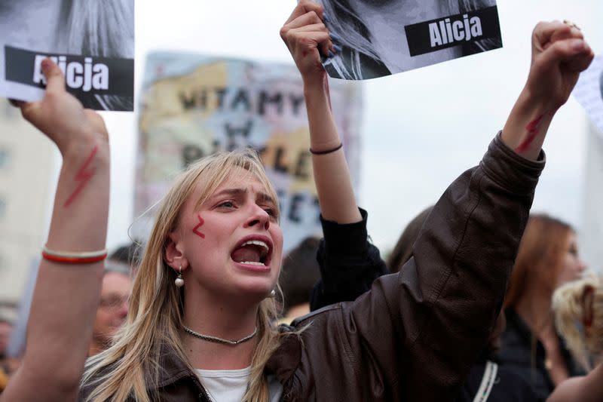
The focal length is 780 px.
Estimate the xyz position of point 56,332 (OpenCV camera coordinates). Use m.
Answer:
(-0.49, 0.27, 1.58)

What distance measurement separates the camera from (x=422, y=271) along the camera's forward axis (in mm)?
2025

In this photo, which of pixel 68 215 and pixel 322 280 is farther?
pixel 322 280

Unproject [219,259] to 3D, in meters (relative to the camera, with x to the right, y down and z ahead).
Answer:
(-0.24, 0.17, 2.26)

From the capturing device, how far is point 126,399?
205 centimetres

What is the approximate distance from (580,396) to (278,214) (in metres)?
1.27

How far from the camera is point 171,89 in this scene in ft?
19.4

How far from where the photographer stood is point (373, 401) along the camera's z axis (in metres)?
2.08

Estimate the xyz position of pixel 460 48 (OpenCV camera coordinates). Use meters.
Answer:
(0.43, -0.41, 2.13)

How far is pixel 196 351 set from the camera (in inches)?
89.2

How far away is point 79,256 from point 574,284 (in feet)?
8.76

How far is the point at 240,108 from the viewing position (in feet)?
19.4

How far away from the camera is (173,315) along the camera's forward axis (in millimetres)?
2426

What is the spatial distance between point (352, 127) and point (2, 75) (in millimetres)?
4305

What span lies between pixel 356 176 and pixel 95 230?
14.1 feet

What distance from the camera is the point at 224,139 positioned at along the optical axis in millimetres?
5828

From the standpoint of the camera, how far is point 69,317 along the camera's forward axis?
160 cm

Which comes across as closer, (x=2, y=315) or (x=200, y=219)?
(x=200, y=219)

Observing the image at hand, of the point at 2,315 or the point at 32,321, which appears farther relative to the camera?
the point at 2,315

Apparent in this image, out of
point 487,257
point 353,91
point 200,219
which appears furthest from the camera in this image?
point 353,91

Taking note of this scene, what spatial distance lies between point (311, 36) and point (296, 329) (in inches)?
33.7

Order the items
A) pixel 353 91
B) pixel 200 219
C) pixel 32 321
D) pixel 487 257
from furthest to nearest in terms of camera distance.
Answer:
pixel 353 91
pixel 200 219
pixel 487 257
pixel 32 321

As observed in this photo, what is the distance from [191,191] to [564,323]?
2.07 metres
